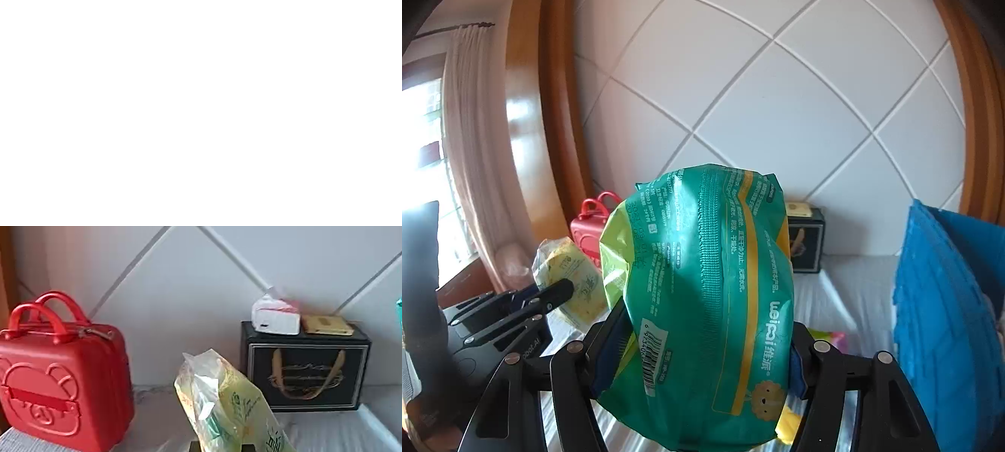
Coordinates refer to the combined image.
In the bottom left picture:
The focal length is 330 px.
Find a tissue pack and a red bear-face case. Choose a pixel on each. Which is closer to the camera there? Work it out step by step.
Tissue pack: pixel (277, 315), depth ~ 62.7 cm
Red bear-face case: pixel (60, 387), depth ~ 50.4 cm
Depths: 50.4 < 62.7
Closer to the camera: red bear-face case
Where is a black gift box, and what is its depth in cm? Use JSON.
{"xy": [306, 366], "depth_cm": 66.2}
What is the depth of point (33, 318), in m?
0.592
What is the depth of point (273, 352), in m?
0.649
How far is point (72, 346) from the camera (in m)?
0.488
